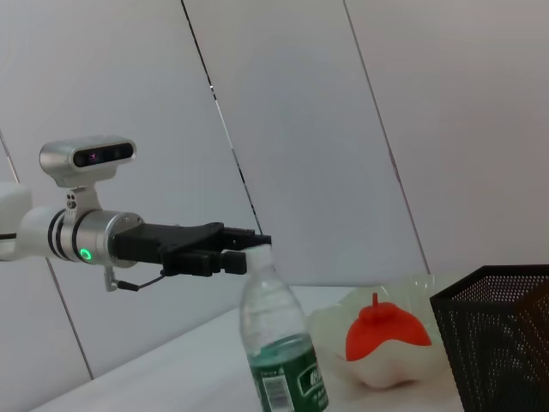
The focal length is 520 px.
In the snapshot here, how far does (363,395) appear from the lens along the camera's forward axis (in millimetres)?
518

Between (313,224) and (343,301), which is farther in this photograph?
(313,224)

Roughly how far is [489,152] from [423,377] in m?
0.302

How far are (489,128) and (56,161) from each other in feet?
1.611

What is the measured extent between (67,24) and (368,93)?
55.3 centimetres

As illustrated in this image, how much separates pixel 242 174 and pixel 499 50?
0.596 meters

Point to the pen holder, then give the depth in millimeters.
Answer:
[501,343], 354 millimeters

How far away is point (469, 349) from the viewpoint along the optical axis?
37.8 cm

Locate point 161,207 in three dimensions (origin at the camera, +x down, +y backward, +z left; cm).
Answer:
(0.0, -98.7, 22.5)

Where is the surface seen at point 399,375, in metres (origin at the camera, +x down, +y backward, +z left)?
(0.160, -0.497, -0.113)

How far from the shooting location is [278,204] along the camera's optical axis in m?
1.024

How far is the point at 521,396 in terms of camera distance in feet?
1.164

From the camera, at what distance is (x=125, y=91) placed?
3.182 feet

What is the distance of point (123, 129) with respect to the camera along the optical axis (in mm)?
960

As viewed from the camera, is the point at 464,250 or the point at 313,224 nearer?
the point at 464,250

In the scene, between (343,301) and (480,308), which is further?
(343,301)

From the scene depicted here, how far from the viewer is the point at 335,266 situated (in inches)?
37.26

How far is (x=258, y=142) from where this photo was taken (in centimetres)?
101.0
